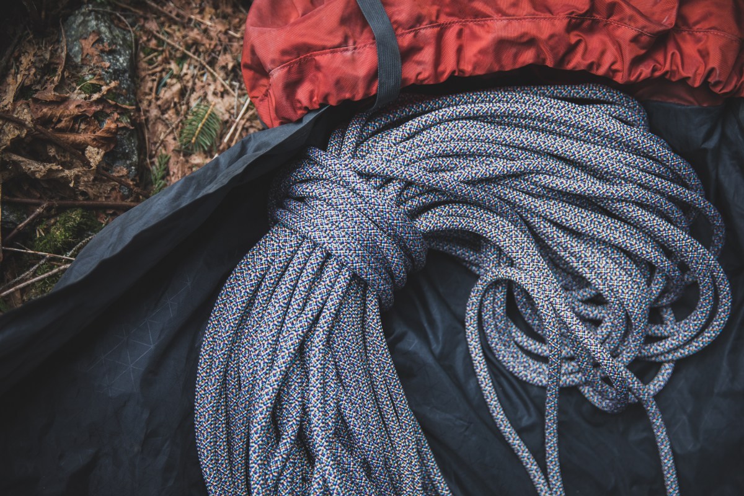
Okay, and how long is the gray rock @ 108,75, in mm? My estimate is 113 mm.
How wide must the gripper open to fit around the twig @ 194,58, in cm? Roughly 0.3 cm.
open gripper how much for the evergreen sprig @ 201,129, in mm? Somewhere near 22 mm.
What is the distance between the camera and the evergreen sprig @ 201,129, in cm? Its depth is about 42.1 cm.
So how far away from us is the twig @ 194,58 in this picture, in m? About 0.434 m.
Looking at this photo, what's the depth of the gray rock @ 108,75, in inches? It's about 16.0 in away.
